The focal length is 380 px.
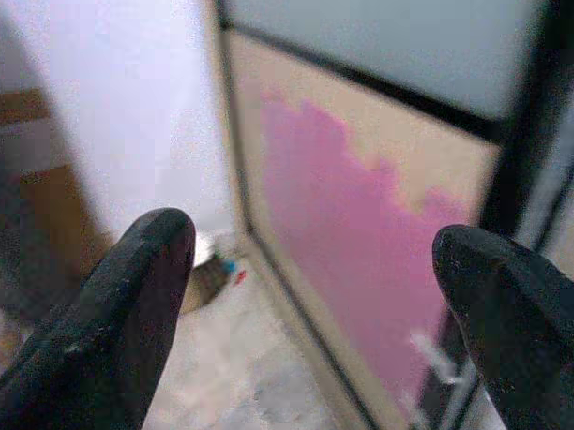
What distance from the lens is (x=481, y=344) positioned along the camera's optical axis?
0.079 m

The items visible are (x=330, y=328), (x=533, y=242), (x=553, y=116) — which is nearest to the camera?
(x=553, y=116)

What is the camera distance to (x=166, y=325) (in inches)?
3.24

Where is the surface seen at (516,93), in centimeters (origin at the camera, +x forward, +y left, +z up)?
(25.9, -15.8, 8.4)

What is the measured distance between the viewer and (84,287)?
0.065 m

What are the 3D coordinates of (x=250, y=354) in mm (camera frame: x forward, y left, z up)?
(958, 91, -351)

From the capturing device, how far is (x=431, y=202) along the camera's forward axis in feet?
1.203

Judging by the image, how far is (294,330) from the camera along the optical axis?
97.6cm

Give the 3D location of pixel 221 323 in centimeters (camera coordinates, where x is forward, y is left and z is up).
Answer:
(103.3, 17.6, -29.4)

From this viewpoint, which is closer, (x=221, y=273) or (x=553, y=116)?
(x=553, y=116)

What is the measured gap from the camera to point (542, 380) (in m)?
0.062

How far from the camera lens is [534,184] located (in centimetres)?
27.9

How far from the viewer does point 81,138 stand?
0.914 meters

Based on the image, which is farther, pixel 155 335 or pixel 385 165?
pixel 385 165

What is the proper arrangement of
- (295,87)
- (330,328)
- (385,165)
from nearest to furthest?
(385,165)
(295,87)
(330,328)

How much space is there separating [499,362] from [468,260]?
21mm

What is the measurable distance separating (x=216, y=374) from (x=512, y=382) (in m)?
0.952

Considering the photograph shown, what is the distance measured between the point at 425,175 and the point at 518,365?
31.8 centimetres

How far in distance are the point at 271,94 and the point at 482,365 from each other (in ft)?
2.156

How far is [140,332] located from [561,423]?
7.0cm

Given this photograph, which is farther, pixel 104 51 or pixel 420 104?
pixel 104 51

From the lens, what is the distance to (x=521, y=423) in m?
0.068

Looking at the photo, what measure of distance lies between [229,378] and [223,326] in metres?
0.145
